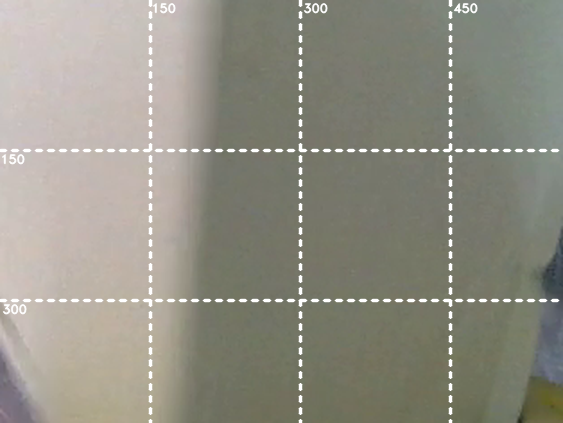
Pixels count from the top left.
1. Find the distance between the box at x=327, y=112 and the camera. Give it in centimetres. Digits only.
6.7
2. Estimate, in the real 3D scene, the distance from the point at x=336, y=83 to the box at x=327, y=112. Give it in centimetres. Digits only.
0.3
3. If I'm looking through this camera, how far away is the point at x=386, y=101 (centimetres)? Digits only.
6.9
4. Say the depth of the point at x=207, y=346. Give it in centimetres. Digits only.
7.1
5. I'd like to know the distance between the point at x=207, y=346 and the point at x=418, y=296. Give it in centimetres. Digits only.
2.3
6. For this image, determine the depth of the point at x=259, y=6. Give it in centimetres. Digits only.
6.2
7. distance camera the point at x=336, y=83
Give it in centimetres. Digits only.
6.6
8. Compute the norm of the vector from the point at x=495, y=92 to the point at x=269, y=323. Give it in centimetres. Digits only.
3.3
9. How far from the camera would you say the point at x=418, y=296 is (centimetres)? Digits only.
7.8
